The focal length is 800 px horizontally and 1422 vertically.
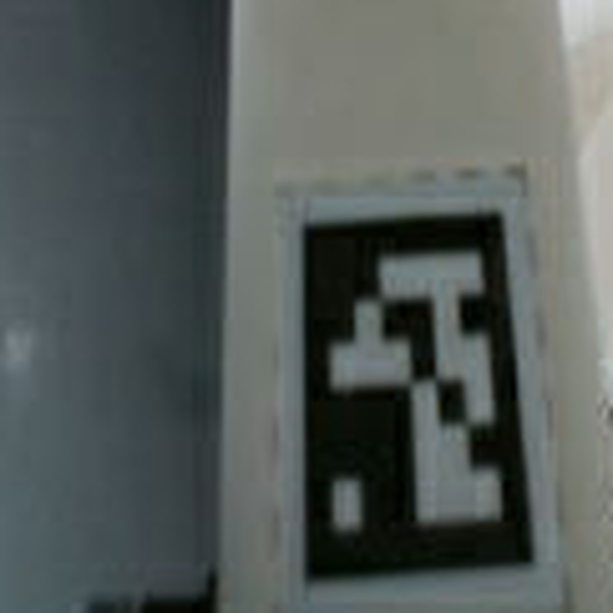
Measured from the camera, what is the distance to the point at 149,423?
196 millimetres

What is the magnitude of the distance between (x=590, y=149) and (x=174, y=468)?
11.2 cm

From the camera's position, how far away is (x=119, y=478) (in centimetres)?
20.2

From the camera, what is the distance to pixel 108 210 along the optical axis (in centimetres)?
17.2

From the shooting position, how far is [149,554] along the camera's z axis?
0.21 m

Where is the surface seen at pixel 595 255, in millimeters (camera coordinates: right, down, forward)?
(47, -5, 128)

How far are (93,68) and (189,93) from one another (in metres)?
0.02

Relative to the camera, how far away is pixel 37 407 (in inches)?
7.62

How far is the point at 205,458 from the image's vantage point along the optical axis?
200 millimetres

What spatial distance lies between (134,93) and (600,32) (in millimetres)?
93

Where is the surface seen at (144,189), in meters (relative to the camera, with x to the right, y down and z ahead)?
(-0.034, -0.014, 0.170)

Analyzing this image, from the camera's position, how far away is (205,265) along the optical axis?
0.18m

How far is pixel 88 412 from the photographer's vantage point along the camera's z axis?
194 millimetres

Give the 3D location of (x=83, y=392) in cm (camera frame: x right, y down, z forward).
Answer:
(-5.2, 1.1, 19.1)

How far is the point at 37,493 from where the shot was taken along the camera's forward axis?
20.4 centimetres
